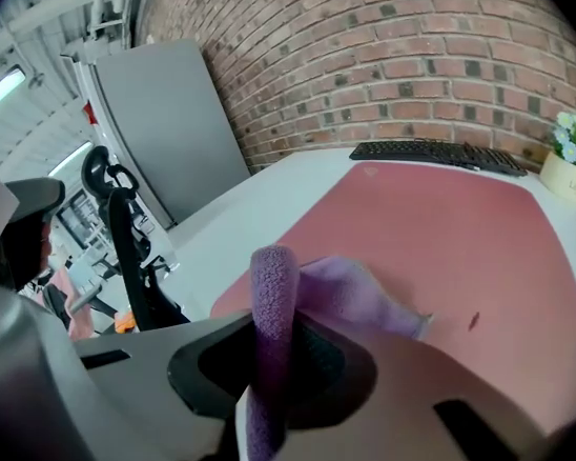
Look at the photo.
(1) Is the cloth seen at (275, 301) more than 5 cm from where the picture was taken?
Solution: Yep.
(2) is the spot at (190, 119) further away than 20 cm from cam
Solution: Yep.
(3) Between the spot at (283, 209) and the spot at (268, 326), which is nearer the lens?
Solution: spot at (268, 326)
(4) distance from camera to the spot at (398, 168), in centimeters? Digits only.
Solution: 28.7
(5) Which one is closer up, the spot at (382, 249) or the spot at (377, 154)?
Solution: spot at (382, 249)
(6) What depth would a depth sensor at the camera report for the spot at (376, 216), in centimeters? Digits only.
Solution: 20.1
